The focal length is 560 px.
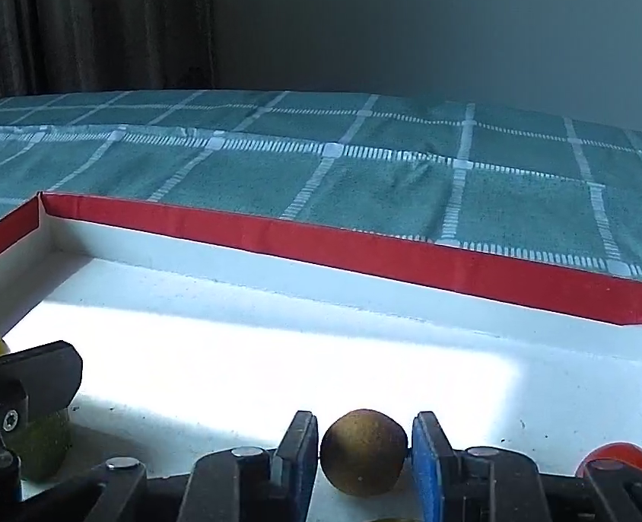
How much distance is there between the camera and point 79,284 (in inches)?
10.30

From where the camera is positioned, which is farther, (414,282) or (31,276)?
(31,276)

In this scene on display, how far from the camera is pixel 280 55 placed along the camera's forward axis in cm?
117.2

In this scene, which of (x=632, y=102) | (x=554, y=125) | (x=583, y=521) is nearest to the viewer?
(x=583, y=521)

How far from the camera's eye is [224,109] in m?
0.492

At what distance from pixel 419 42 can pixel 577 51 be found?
0.974ft

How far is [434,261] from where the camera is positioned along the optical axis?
0.222 meters

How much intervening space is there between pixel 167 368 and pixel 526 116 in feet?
1.331

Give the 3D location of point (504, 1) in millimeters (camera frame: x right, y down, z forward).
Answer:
(314, -461, 891)

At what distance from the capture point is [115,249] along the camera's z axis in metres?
0.275

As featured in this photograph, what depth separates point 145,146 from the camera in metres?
0.419

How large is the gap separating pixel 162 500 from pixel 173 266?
0.190m

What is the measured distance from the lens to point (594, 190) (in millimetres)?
345

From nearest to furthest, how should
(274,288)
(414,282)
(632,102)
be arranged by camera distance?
(414,282), (274,288), (632,102)

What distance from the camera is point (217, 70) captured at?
1.271m

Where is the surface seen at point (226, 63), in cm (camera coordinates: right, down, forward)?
(-22.2, -45.5, 125.1)

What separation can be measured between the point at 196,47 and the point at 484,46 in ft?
2.126

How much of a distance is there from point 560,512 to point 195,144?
38.4cm

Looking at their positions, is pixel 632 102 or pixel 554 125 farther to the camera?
pixel 632 102

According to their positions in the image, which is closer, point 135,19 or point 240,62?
point 135,19

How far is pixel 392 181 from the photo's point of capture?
1.162 ft

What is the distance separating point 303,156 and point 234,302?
17.3cm

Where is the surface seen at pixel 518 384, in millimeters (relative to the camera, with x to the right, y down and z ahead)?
(73, 46, 199)
